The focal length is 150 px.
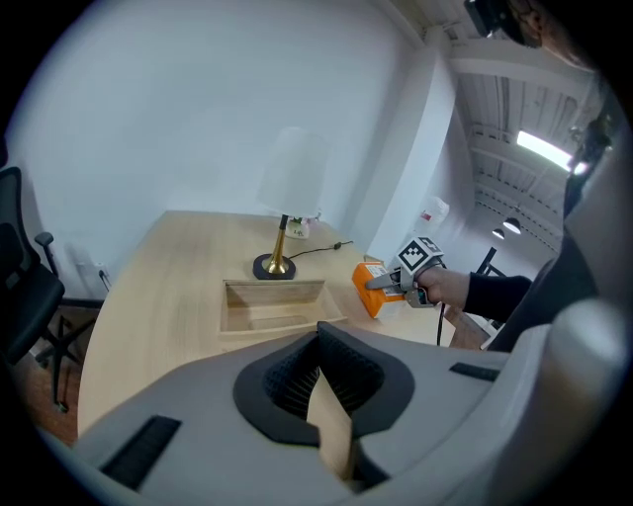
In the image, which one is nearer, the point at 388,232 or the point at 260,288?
the point at 260,288

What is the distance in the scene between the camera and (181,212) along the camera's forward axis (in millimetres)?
553

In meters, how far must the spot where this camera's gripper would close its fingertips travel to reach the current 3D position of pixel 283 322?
0.232

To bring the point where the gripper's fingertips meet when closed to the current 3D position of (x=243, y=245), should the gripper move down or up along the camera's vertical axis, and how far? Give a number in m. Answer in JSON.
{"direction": "up", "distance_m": 0.079}

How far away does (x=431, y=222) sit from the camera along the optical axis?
1238mm

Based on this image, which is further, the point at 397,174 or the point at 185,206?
the point at 397,174

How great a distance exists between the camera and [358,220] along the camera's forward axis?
1.132 m

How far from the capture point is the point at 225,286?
9.43 inches

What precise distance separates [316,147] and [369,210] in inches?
35.33

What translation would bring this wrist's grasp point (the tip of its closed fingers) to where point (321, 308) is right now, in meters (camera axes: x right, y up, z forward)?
(0.001, -0.080, 0.232)

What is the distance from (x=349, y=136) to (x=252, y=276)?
92.4 cm

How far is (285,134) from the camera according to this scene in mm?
226

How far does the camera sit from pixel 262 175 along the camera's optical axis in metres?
0.672

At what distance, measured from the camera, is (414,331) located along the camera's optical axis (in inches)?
14.96

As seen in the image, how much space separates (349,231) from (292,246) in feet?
2.356

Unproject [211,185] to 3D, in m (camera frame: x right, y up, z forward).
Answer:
(-0.504, 0.319, 0.581)

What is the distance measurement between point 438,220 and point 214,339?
5.726 feet

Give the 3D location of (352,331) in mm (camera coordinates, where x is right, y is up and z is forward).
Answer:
(23, -52, 90)

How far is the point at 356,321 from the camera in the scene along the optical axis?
1.205 ft

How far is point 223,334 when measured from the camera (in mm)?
172

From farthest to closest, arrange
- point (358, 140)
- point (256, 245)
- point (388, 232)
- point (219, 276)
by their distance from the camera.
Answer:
point (388, 232) → point (358, 140) → point (256, 245) → point (219, 276)

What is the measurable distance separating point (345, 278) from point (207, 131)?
2.773 feet

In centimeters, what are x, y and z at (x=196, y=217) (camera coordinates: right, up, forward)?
(-55.5, 15.9, 56.2)

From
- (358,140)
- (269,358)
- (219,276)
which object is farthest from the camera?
(358,140)

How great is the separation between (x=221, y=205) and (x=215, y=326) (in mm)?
627

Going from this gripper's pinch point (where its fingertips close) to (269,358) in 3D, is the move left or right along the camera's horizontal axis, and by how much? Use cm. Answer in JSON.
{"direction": "left", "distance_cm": 3.3}

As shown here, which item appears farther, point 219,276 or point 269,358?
point 219,276
